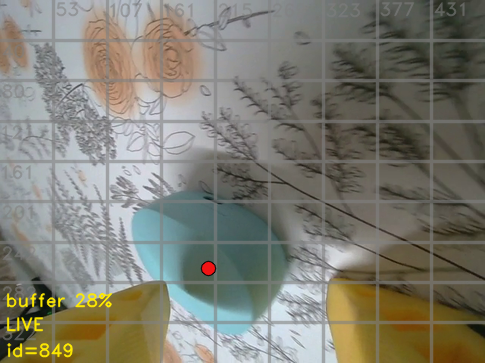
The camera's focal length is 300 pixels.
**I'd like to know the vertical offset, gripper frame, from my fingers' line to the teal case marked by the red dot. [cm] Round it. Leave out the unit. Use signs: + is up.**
1

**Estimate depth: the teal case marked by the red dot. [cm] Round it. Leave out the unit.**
9

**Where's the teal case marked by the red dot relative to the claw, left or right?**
left

